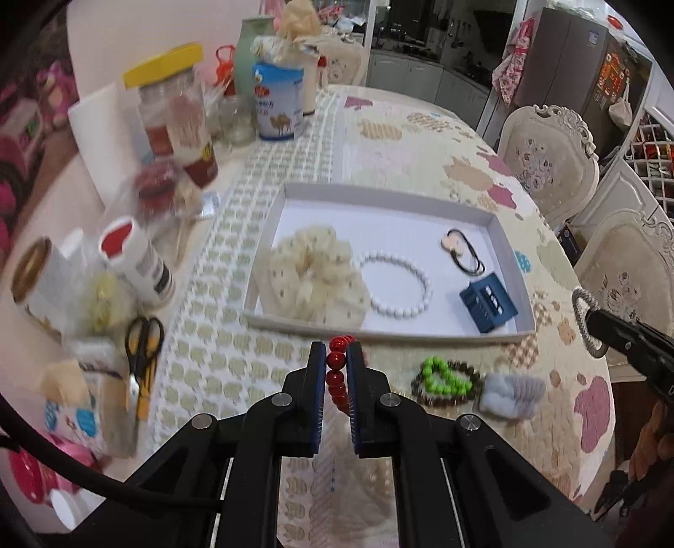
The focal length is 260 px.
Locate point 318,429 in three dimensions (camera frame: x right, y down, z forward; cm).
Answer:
(-0.6, 4.5, 7.1)

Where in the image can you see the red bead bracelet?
[335, 366]

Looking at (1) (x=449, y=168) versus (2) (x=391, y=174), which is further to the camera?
(1) (x=449, y=168)

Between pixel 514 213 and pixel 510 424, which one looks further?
pixel 514 213

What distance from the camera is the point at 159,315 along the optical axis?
254 mm

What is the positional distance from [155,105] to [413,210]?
1.386 feet

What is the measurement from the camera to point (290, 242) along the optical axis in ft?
0.95

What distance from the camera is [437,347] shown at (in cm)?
26.4

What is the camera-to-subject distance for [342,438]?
210 mm

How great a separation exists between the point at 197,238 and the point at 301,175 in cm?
20.0

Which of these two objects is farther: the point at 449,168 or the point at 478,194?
the point at 449,168

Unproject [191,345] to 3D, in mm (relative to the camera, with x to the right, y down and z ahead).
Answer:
(-156, 66, 241)

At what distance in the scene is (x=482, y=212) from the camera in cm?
35.7

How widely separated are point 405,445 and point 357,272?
21.9cm

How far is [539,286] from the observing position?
326mm

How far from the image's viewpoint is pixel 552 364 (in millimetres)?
256

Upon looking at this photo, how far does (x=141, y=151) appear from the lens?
284 millimetres

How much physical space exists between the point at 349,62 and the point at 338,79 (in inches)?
5.06
